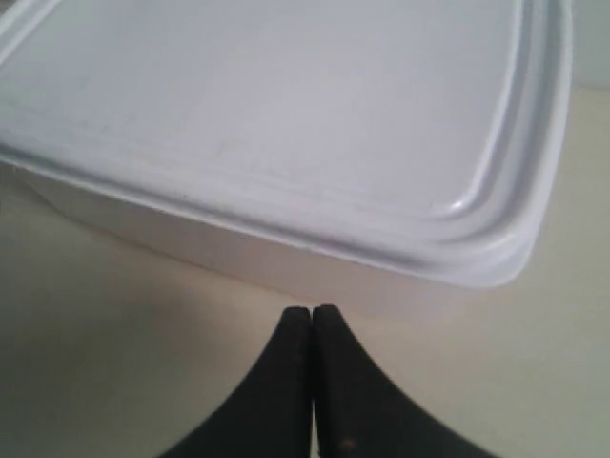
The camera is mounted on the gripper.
Is it more than 3in from the camera to the spot at pixel [185, 153]? Format: JSON
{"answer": true}
I need to know which is nearer the camera, the white container located at [287, 114] or the spot at pixel [347, 249]. Format: JSON
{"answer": "spot at pixel [347, 249]"}
Is the spot at pixel [299, 313] out past 2in from the camera? Format: JSON
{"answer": true}
What's the z-distance of the spot at pixel [370, 414] from the camera? Report lengths in inches. No need to be exact. Format: JSON
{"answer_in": 3}
What's the range from the camera to the spot at pixel [30, 28]? Report lengths in inches. No need to be exact. Format: JSON
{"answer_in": 7}
